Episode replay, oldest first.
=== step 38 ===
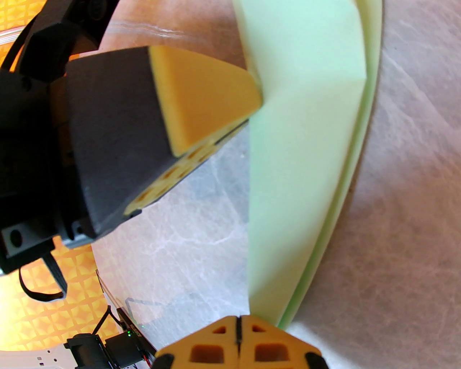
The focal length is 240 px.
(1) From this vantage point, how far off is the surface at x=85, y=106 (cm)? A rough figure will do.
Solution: 6 cm
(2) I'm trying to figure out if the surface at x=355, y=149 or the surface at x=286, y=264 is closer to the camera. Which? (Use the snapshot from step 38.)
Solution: the surface at x=355, y=149
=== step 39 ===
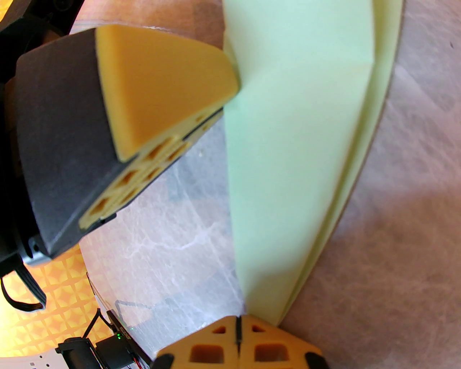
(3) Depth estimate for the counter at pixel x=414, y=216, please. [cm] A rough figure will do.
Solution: 4 cm
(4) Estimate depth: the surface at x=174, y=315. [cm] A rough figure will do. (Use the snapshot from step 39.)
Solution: 14 cm
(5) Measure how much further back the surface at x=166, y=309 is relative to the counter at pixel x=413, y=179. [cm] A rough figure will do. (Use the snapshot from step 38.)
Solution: 15 cm
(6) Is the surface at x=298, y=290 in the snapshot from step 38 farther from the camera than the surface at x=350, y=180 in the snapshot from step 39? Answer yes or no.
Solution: yes
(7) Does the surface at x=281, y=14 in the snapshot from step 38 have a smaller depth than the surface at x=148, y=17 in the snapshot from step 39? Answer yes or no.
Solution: yes
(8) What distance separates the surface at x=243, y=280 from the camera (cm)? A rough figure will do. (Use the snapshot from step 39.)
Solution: 8 cm
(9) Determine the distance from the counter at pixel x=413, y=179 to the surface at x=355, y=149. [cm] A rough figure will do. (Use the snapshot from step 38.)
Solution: 2 cm
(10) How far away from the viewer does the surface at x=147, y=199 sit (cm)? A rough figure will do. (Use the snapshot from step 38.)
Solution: 8 cm
